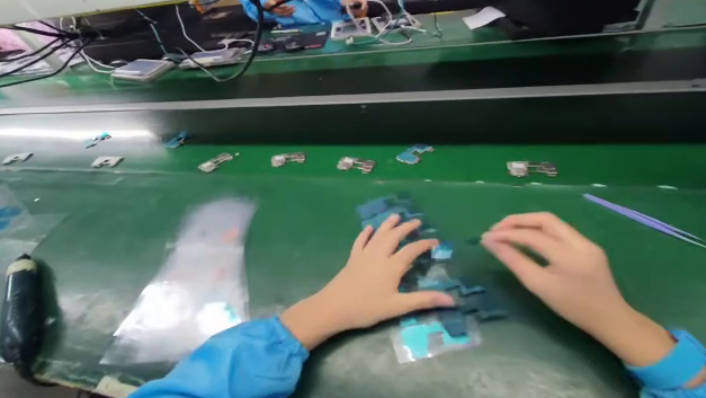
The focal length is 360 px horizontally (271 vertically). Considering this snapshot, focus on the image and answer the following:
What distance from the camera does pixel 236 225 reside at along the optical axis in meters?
0.596

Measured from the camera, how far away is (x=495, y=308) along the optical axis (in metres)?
0.444

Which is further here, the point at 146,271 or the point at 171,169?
the point at 171,169

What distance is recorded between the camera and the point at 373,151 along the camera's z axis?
669 millimetres

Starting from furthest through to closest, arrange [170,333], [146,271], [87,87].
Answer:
[87,87] → [146,271] → [170,333]

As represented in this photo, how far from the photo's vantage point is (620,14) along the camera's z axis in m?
0.800

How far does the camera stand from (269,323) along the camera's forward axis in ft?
1.410

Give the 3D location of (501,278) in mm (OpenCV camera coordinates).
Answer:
(172, 114, 467)

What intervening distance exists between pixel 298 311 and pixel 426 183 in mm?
299

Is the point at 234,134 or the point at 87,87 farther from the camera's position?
the point at 87,87

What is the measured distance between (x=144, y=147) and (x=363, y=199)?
0.604 m

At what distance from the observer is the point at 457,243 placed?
50.5 centimetres

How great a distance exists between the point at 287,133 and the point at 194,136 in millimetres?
237

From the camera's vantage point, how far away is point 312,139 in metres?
0.774

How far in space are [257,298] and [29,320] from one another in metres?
0.307

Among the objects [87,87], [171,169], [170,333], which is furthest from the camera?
[87,87]

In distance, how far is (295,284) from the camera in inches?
20.08

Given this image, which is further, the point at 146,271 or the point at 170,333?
the point at 146,271

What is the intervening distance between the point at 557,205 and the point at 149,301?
1.893ft

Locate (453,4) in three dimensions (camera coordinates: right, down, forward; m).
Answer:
(0.397, -0.976, 1.201)

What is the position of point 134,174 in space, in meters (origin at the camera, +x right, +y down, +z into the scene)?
(-0.465, -0.070, 0.752)

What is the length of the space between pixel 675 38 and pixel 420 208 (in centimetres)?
97.8

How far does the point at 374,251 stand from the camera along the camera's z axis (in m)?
0.475
